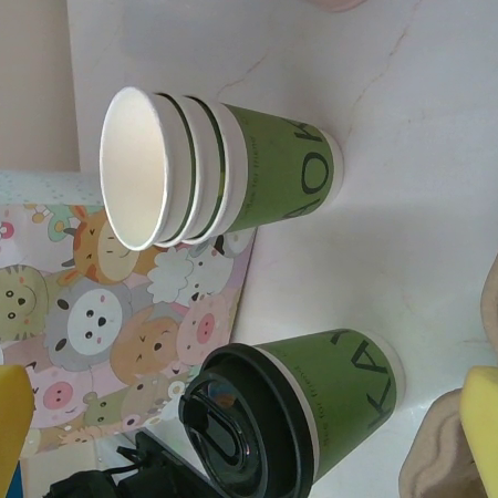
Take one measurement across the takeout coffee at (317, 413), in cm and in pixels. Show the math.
True size: about 12.6 cm
Edges: (187, 431), (395, 404)
Size in pixels = sqrt((395 - 187)^2 + (431 - 404)^2) = 210 px
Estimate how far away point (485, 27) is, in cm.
22.1
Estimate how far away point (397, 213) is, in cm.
27.0
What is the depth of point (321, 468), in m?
0.213
